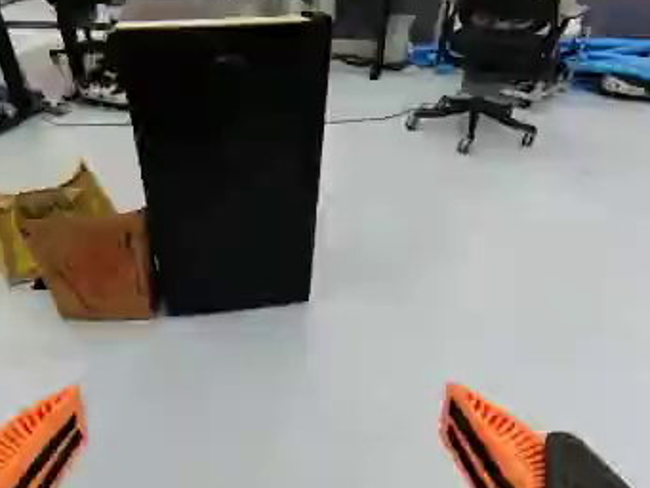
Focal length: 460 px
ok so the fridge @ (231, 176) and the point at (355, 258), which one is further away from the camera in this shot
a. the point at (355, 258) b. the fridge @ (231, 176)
a
